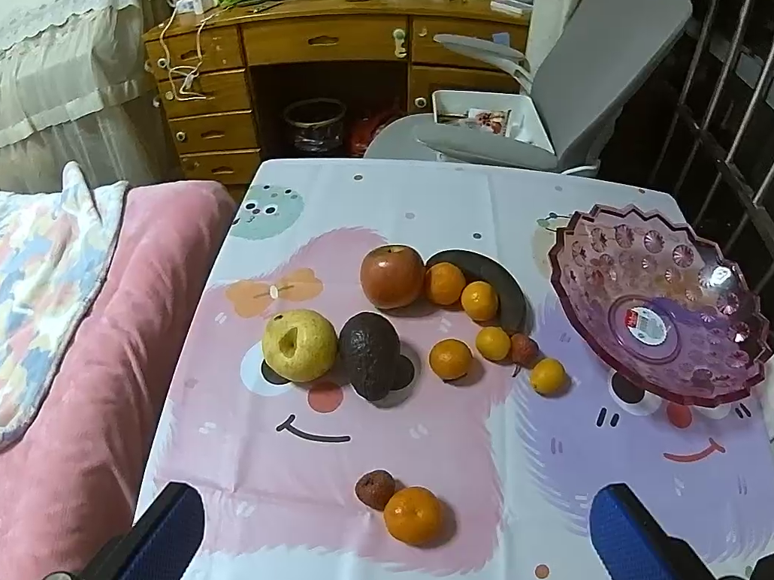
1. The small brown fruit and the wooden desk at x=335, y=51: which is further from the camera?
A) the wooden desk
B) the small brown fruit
A
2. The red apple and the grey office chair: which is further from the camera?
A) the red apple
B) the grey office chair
B
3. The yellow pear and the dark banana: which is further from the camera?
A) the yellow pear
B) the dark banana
B
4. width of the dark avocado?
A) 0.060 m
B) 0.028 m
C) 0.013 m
A
